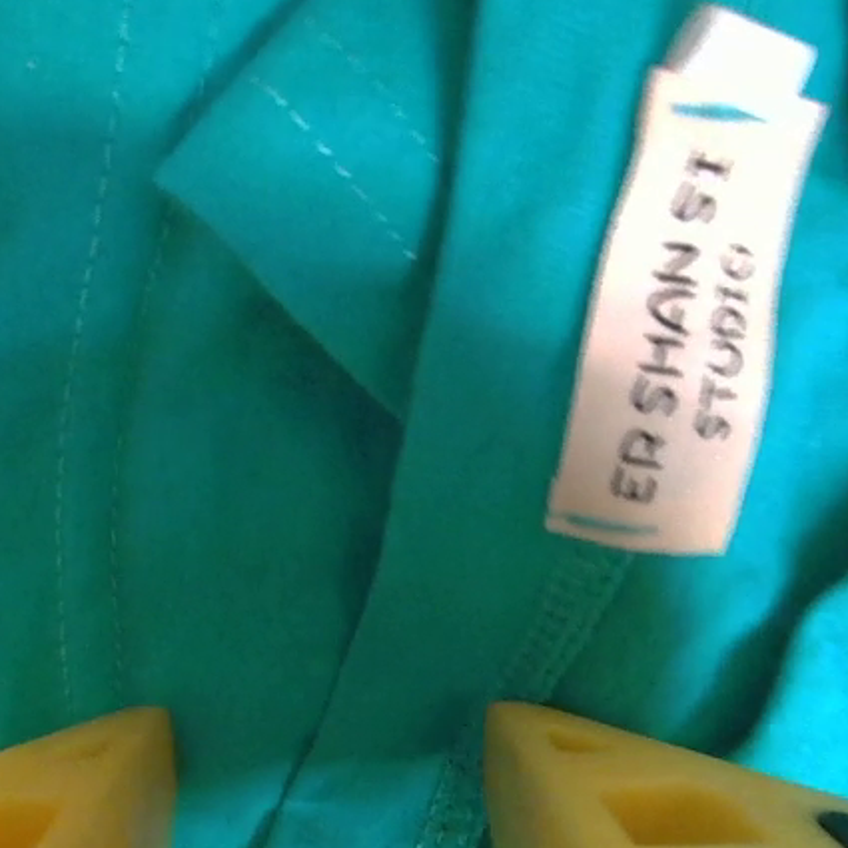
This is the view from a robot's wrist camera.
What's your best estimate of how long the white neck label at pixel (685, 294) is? Physically, the white neck label at pixel (685, 294) is about 2.1in in length.
